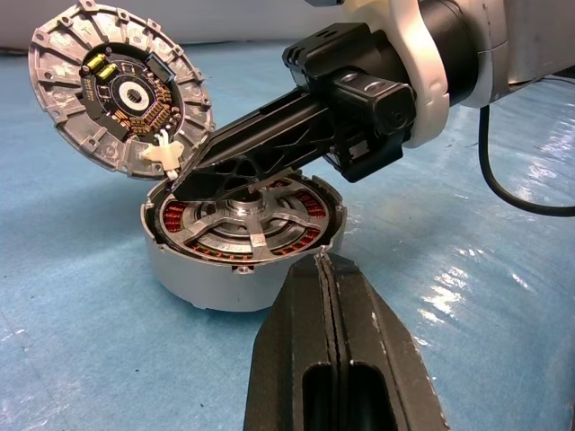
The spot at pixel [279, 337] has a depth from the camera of 69 mm.
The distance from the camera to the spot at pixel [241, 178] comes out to 145 mm.
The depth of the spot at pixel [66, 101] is 150 mm.
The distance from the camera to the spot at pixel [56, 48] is 149 mm.
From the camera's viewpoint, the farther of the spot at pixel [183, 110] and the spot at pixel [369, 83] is the spot at pixel [183, 110].
